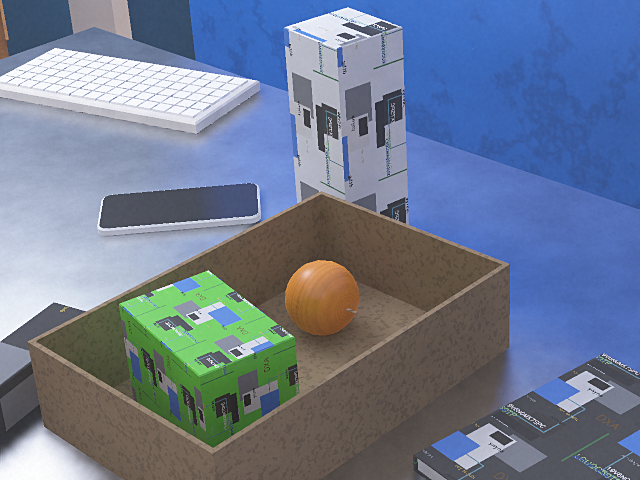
Input: If I'm looking through this camera, how far away is the keyboard at (127, 89)? Answer in m. Round it. Leave out the unit.
Output: 1.5
Input: Of the phone at (179, 209) and the spot at (82, 477), which sits deeper in the scene?
Output: phone at (179, 209)
Input: does the box at (349, 110) exceed 2 meters in distance from the camera
Output: no
Input: How far off is the spot at (337, 268) from whoever took this picture? Answer in m. Round it. Leave out the unit.
Output: 1.1
Input: Seen from the camera, which is farther off, the spot at (173, 70) or the spot at (177, 250)?
Output: spot at (173, 70)
